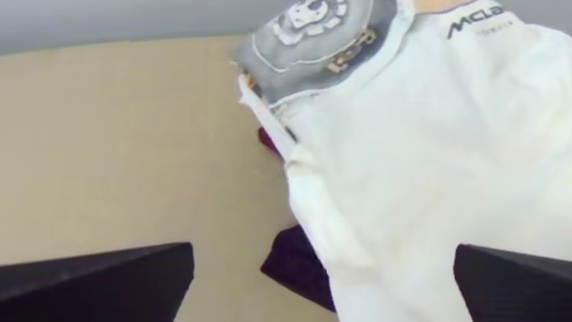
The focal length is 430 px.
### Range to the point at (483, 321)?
0.087 m

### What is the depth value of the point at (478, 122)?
0.233 m

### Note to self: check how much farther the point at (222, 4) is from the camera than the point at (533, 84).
0.352 m

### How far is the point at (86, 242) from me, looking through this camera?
0.379 m

